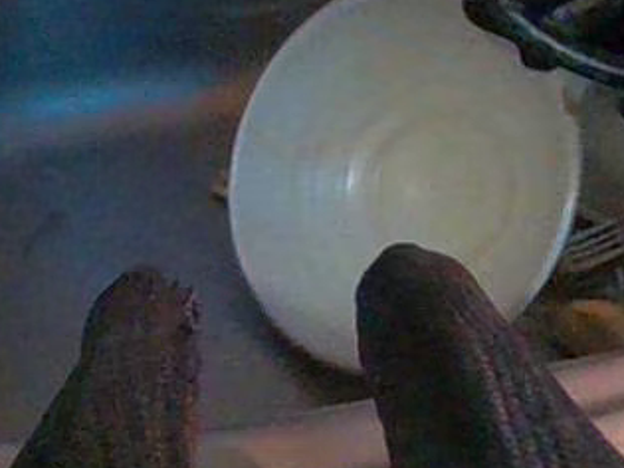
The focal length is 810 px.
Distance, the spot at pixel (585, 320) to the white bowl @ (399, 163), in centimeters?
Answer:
12.2 cm
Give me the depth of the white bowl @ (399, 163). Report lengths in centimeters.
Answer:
35.6 cm
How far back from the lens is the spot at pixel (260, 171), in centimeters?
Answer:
38.5 cm
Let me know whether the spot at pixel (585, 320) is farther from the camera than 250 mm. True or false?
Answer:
true
